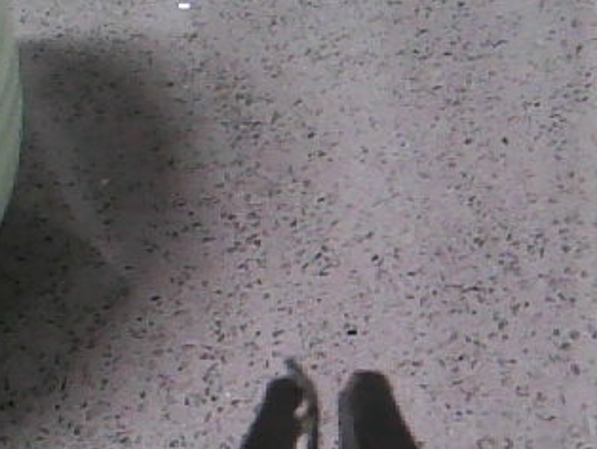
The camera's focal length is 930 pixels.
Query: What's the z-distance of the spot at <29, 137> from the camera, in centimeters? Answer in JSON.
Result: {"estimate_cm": 33.4}
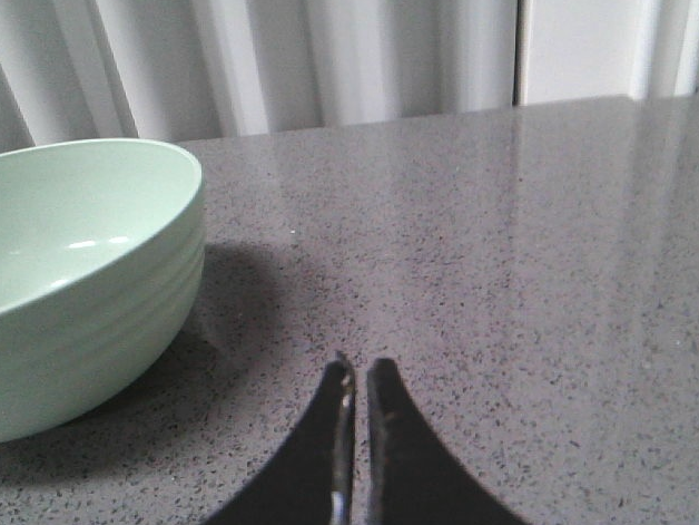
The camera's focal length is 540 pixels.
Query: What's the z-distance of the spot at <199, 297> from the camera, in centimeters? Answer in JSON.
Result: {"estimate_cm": 35.3}
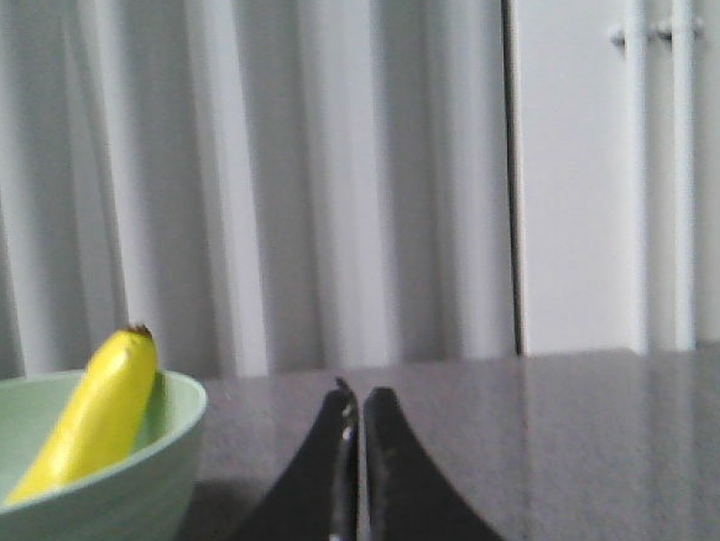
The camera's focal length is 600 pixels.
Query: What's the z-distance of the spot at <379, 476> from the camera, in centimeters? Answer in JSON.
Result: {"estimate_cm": 8.2}
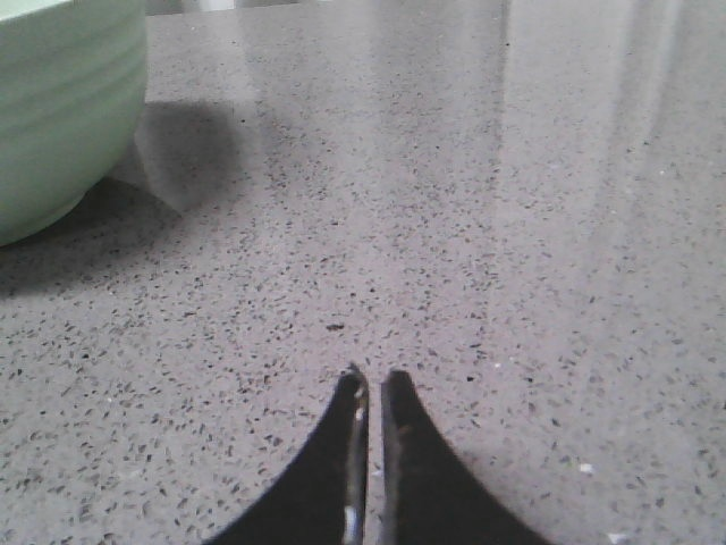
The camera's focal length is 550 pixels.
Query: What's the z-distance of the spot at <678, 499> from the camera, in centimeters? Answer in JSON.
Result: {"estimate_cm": 13.6}
